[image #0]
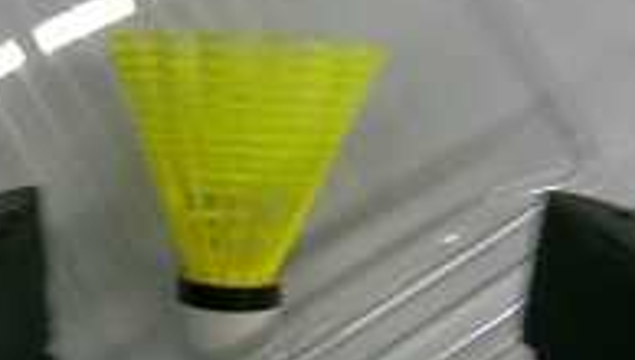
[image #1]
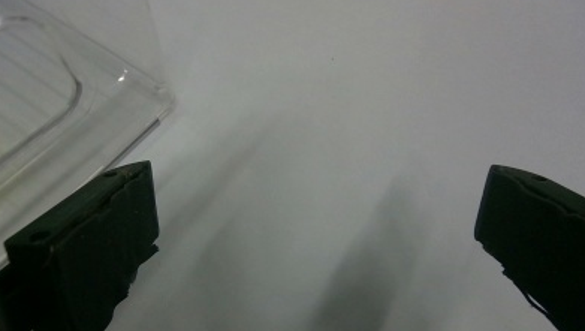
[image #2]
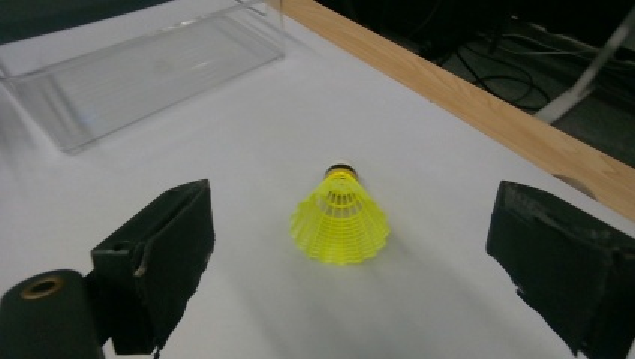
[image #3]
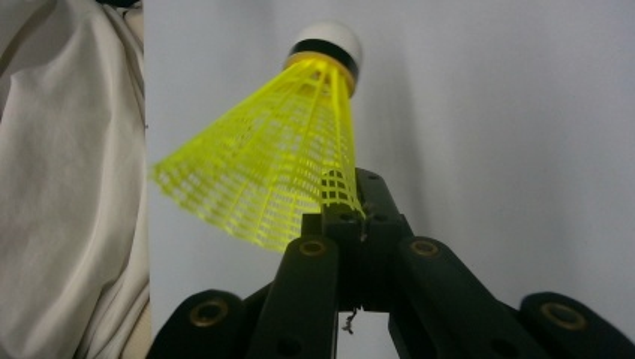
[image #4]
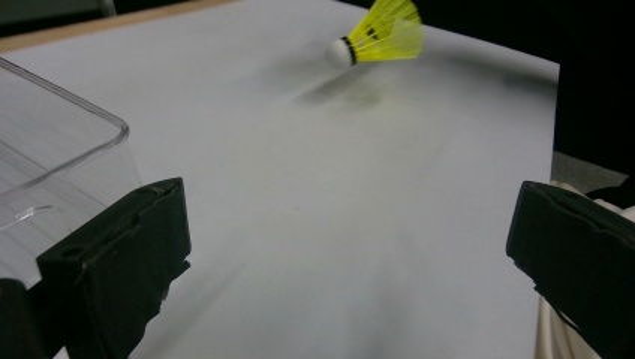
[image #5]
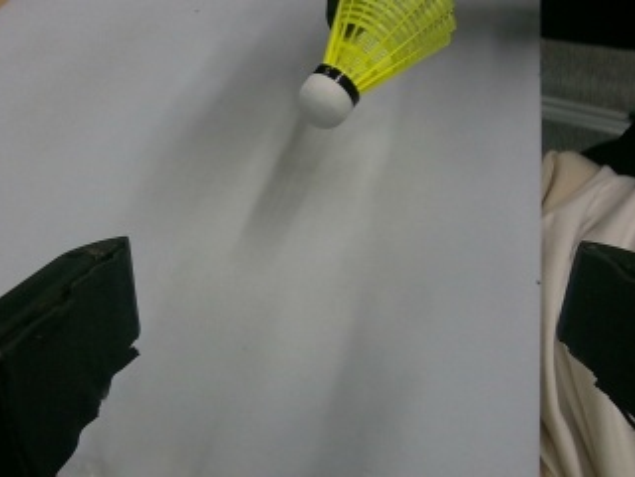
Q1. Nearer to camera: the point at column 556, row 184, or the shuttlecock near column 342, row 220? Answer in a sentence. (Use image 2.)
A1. Between the shuttlecock near column 342, row 220 and the point at column 556, row 184, the nearer to the camera turns out to be the shuttlecock near column 342, row 220.

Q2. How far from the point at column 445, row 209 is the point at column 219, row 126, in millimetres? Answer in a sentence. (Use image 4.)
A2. Measured in 3D, the distance from the point at column 219, row 126 to the point at column 445, row 209 is 190 mm.

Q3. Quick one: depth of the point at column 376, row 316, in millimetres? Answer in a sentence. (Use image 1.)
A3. From where the picture was taken, the point at column 376, row 316 is about 116 mm away.

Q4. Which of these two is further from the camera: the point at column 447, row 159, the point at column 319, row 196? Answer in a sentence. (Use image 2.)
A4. For the point at column 447, row 159 versus the point at column 319, row 196, the deeper object is the point at column 447, row 159.

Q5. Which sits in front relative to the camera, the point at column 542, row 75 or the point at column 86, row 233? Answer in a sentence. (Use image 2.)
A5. Checking the point at column 542, row 75 against the point at column 86, row 233, the one with less depth is the point at column 86, row 233.

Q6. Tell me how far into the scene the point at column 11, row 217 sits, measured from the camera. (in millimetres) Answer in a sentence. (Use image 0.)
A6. The distance between the camera and the point at column 11, row 217 comes out to 88 mm.

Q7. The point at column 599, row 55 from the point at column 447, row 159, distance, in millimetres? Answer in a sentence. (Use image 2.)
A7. The vector from the point at column 599, row 55 to the point at column 447, row 159 has a length of 1485 mm.

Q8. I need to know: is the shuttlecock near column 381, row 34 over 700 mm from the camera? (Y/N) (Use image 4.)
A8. N.

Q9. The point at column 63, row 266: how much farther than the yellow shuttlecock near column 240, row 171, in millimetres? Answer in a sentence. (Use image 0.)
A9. The point at column 63, row 266 sits deeper in the scene than the yellow shuttlecock near column 240, row 171, by 27 mm.

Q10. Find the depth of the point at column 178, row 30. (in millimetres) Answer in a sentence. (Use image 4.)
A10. The image puts the point at column 178, row 30 at a depth of 421 mm.

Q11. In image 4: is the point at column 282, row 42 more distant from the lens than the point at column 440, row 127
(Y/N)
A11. Y.

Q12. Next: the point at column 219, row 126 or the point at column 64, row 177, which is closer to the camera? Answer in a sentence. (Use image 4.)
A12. Depth-wise, of the point at column 219, row 126 and the point at column 64, row 177, the nearer is the point at column 64, row 177.

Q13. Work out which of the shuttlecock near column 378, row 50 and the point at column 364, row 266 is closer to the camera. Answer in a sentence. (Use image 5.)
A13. Measured from the camera, the closer of the shuttlecock near column 378, row 50 and the point at column 364, row 266 is the shuttlecock near column 378, row 50.

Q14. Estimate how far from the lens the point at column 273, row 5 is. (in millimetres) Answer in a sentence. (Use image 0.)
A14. The camera depth at the point at column 273, row 5 is 207 mm.

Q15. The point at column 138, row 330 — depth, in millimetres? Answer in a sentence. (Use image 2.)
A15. The point at column 138, row 330 is at a depth of 63 mm.

